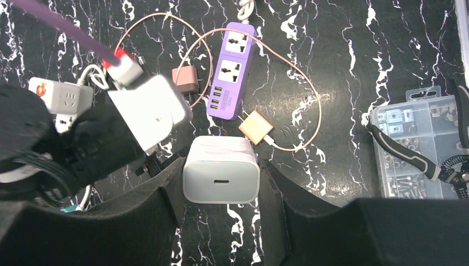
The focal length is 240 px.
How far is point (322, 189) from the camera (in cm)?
39.8
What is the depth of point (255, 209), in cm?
42.4
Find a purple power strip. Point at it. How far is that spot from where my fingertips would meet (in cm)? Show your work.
Where the fingertips would meet: pixel (222, 163), depth ≈ 14.9 cm
Purple power strip: pixel (232, 72), depth ≈ 39.7 cm
Forward = object depth - fingertip depth = 39.7 - 14.9 = 24.8 cm
Right of the fingertips ≈ 0.3 cm
Down from the fingertips ≈ -12.2 cm
Straight-line distance = √(forward² + right² + down²) = √(24.8² + 0.3² + (-12.2)²) = 27.6 cm
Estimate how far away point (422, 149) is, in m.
0.329
